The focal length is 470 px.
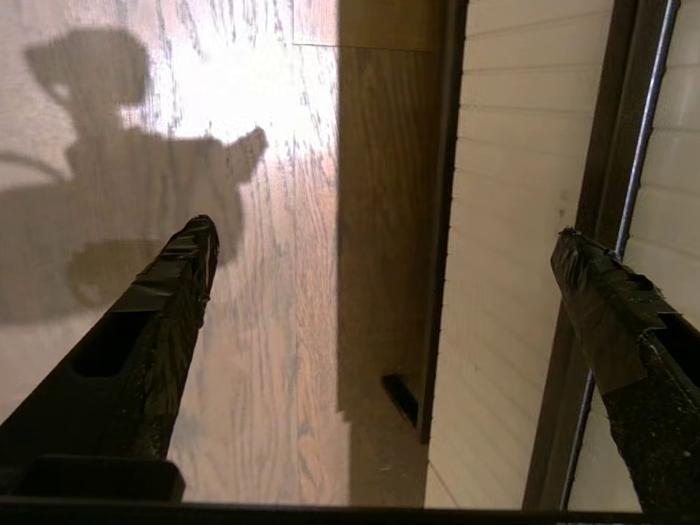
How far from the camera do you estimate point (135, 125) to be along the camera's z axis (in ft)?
1.189

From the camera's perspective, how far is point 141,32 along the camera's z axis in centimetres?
34.5

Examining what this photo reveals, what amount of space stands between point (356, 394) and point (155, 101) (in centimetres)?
34.5

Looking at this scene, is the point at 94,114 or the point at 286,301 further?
the point at 286,301

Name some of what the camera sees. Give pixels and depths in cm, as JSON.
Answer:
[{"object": "dark handle strip", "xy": [612, 146], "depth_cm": 18.6}]

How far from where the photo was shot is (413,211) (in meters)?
0.455

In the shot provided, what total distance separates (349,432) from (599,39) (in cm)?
45.1

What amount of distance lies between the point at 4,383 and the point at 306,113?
0.347 metres

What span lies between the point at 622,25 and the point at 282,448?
1.567 feet

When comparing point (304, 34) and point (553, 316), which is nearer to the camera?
point (553, 316)

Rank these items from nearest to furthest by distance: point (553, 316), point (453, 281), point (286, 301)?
point (553, 316), point (453, 281), point (286, 301)

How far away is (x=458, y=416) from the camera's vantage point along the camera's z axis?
34.7cm

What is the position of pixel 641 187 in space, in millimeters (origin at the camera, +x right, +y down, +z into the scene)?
(114, -30, 184)

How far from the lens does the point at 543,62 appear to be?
0.749 ft

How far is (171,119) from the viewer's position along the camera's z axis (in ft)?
1.209

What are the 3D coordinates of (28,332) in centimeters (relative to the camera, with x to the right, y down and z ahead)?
(-27.0, 5.9, 38.8)

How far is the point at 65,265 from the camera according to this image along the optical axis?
381mm

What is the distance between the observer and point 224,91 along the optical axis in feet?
1.223
